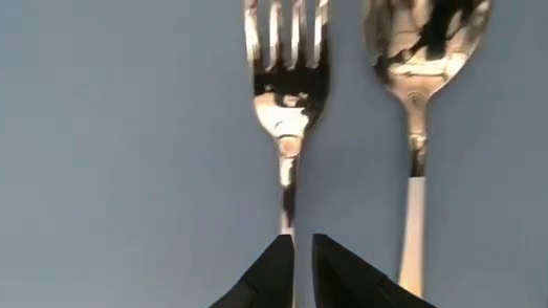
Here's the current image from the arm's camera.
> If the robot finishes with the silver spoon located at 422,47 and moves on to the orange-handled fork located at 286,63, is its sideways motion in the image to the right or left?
left
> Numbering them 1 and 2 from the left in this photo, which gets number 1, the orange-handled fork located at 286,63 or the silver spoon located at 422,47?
the orange-handled fork
